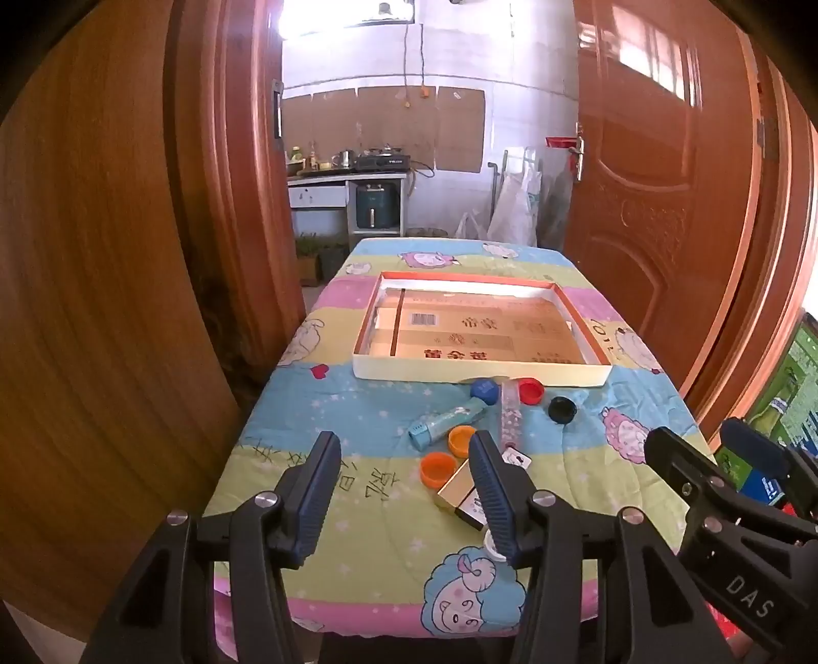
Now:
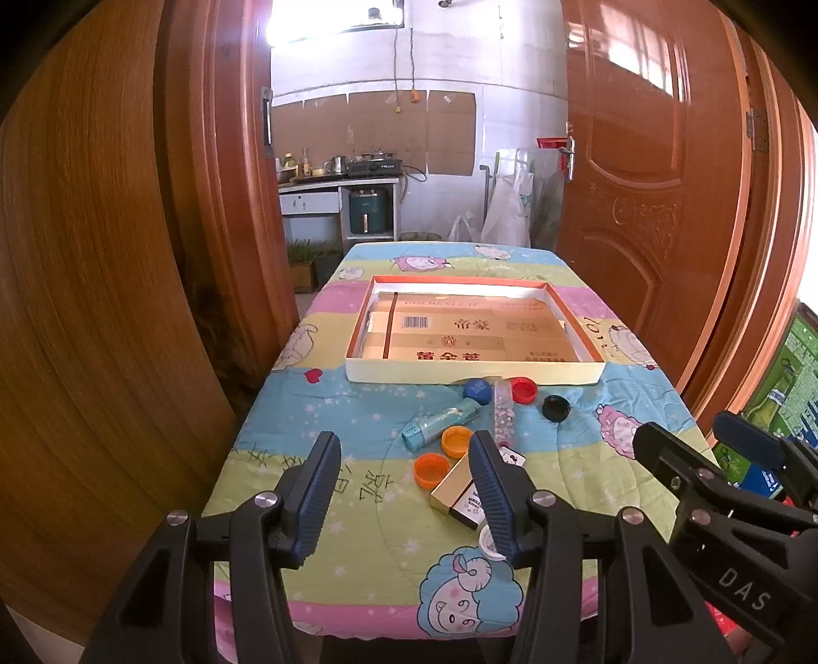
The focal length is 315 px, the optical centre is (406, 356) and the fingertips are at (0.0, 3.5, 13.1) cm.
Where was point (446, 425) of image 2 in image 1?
[453, 424]
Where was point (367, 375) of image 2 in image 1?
[374, 372]
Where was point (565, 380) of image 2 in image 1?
[572, 382]
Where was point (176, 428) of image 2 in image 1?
[182, 423]
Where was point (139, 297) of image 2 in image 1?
[146, 290]
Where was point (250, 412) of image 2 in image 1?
[255, 407]
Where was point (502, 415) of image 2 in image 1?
[509, 415]
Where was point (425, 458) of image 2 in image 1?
[432, 457]
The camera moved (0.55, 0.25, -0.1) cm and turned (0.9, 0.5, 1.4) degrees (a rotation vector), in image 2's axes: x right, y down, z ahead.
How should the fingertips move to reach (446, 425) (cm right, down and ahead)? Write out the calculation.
In image 1: (453, 424)
Lens distortion: small
With the camera's turn undone = (453, 424) rotated by (-0.9, -0.5, -1.4) degrees = (452, 428)
Disparity in x = 452 - 446 = 6 px, too small to triangulate
Depth by eye ≈ 28.4 cm
Right of the camera = (x - centre x) × depth / focal length = (446 - 406) × 28.4 / 315 = 3.6 cm
Down from the camera = (y - centre y) × depth / focal length = (425 - 356) × 28.4 / 315 = 6.2 cm
Offset = (right, down, depth) - fingertips = (3.6, 6.2, 28.4) - (0.0, 3.5, 13.1) = (3.6, 2.7, 15.3) cm
Is that point where the fingertips would close? no
